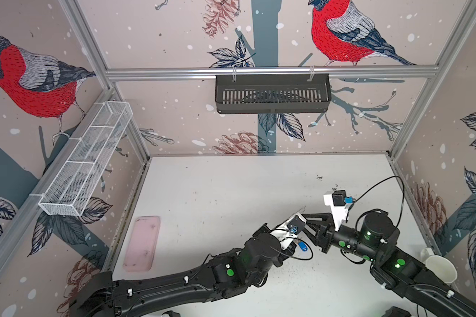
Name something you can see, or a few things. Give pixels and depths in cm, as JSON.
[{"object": "dark grey hanging shelf basket", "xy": [235, 94], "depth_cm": 97.3}]
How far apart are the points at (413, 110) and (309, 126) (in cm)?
43.0
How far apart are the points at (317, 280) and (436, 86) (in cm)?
84.0
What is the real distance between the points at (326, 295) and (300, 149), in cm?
67.6
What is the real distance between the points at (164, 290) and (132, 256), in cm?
52.0
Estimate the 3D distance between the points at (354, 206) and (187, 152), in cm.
92.7
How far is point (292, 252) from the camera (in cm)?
63.5
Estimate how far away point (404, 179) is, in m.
1.20
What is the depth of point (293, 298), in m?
0.83
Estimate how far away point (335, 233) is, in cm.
62.5
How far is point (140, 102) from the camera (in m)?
1.09
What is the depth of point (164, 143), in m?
1.25
